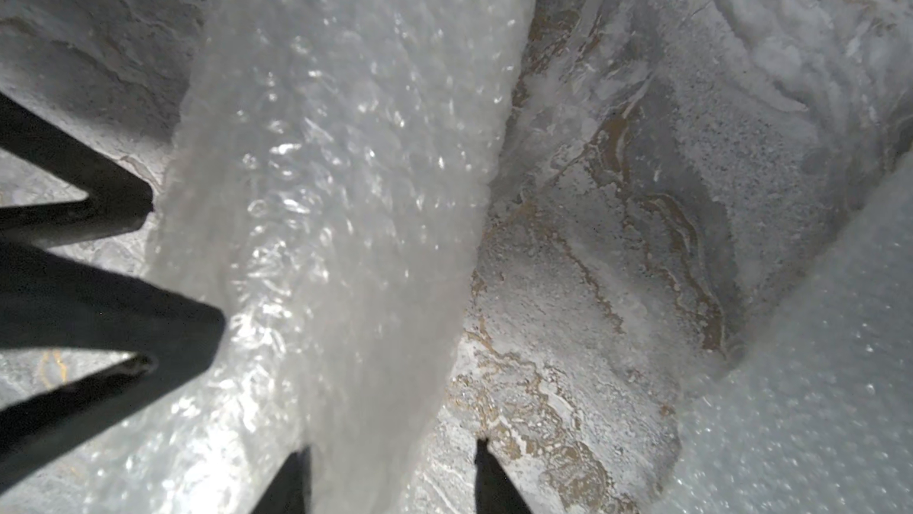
Query: please estimate depth for the bubble wrap seen at column 824, row 503
A rough figure will do.
Result: About 0.21 m.
Query: Tell me if the bubble wrap seen at column 824, row 503 is further right than the fingers. Reply YES or NO.
Result: YES.
Query: Looking through the gripper camera, what's the vertical distance between the gripper's aim line and the bubble wrap seen at column 824, row 503? A rough figure will do.
Result: Down: 0.11 m.
